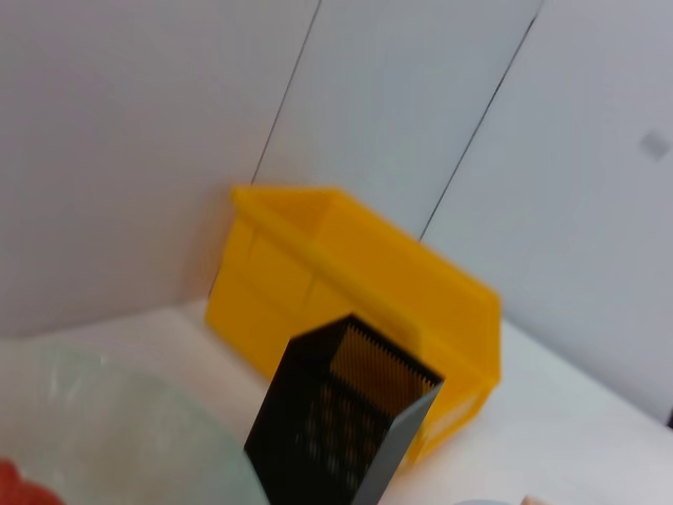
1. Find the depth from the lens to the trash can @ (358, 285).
Around 425 mm.
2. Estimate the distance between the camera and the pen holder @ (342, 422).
Around 336 mm.
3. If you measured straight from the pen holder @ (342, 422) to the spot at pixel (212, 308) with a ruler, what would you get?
Around 210 mm.
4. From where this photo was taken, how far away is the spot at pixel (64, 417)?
Around 350 mm.
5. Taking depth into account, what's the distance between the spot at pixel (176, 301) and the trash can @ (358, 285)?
Around 181 mm.
